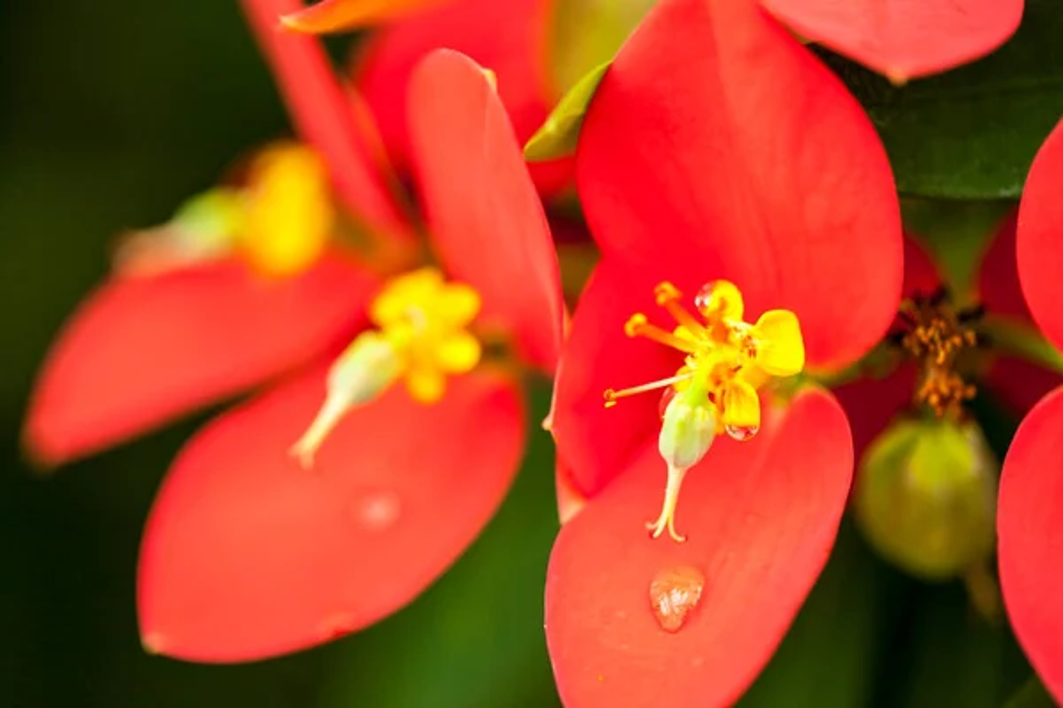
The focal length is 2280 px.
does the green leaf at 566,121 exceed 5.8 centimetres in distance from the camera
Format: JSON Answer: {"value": true}
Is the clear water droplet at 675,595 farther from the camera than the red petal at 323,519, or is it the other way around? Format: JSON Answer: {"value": "red petal"}
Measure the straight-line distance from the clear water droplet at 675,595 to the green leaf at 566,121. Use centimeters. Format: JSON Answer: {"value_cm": 1.9}
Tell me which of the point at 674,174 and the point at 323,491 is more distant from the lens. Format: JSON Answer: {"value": "point at 323,491"}
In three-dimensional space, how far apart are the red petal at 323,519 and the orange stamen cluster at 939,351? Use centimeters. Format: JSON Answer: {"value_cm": 3.3}
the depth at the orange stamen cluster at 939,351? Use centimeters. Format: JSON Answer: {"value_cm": 9.1}
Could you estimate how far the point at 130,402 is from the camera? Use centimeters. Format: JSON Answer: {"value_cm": 12.7}
